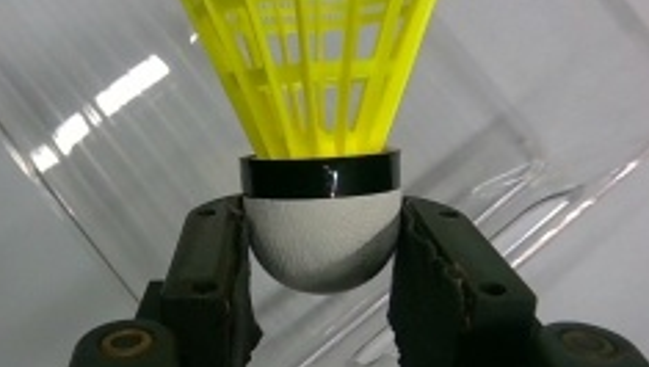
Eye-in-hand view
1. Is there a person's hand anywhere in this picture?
No, no hand is visible.
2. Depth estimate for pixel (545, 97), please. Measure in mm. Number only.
257
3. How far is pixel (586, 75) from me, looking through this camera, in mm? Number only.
262
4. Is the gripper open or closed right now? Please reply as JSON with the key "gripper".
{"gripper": "closed around an object"}
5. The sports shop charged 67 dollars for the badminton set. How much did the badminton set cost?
67 dollars
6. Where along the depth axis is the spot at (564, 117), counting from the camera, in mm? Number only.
257
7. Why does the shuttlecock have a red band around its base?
The band is black, not red.
